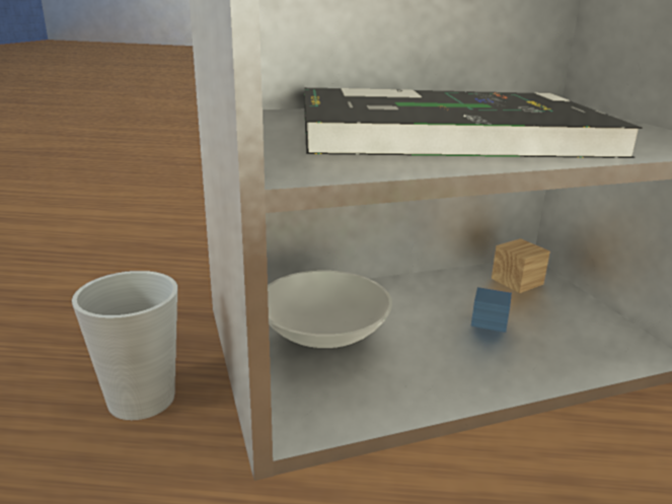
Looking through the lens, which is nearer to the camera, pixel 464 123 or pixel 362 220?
pixel 464 123

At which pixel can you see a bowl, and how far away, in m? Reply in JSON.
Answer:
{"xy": [326, 307], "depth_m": 0.562}

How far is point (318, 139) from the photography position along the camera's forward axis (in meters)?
0.373

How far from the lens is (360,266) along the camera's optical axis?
62.3 centimetres

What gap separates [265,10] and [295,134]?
0.137 m

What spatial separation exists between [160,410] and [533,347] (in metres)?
0.329

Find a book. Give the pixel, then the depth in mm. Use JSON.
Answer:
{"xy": [459, 125], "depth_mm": 372}

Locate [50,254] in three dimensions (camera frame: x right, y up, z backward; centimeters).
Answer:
(-35.5, -0.2, -70.6)

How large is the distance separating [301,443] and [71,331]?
282 mm

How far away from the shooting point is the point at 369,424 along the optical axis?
41.4cm

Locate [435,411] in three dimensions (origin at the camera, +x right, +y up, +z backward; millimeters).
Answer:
(77, -122, -428)

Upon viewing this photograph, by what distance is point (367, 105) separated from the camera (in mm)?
427

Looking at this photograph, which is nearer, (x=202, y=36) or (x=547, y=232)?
(x=202, y=36)

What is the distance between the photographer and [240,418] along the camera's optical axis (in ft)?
1.394

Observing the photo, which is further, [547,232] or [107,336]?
[547,232]

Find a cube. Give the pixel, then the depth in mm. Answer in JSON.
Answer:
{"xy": [520, 265], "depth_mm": 599}

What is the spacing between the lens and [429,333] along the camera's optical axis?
0.530 metres

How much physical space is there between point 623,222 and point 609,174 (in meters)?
0.209

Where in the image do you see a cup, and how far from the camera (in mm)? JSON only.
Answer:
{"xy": [131, 340], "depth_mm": 397}

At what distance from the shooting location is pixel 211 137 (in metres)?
0.414

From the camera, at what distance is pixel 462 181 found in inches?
13.30
